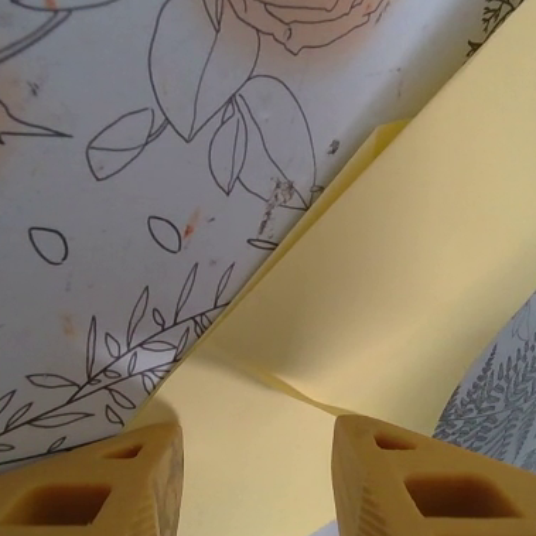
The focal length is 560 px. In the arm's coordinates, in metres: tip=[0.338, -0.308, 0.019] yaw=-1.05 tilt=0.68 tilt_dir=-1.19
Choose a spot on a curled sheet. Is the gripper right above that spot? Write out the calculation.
Curled sheet: pixel (477, 224)
Spot straight below the gripper: (231, 421)
Error right in the picture ≈ 0.067 m
Error up in the picture ≈ 0.017 m
Picture right, in the arm's axes = (cos(yaw), sin(yaw)) = (cos(-1.05), sin(-1.05)) = (0.498, -0.867)
Picture up, in the arm's axes = (-sin(yaw), cos(yaw)) = (0.867, 0.498)
Move = error right · picture right + error up · picture up = 0.067 · (0.498, -0.867) + 0.017 · (0.867, 0.498) = (0.048, -0.050) m
Target = tip + move = (0.338, -0.308) + (0.048, -0.050) = (0.386, -0.358) m
Distance to move = √(0.048² + (-0.050)²) = 0.069 m
Lined up (within 0.02 m)? 0.069 ≥ 0.02, so no
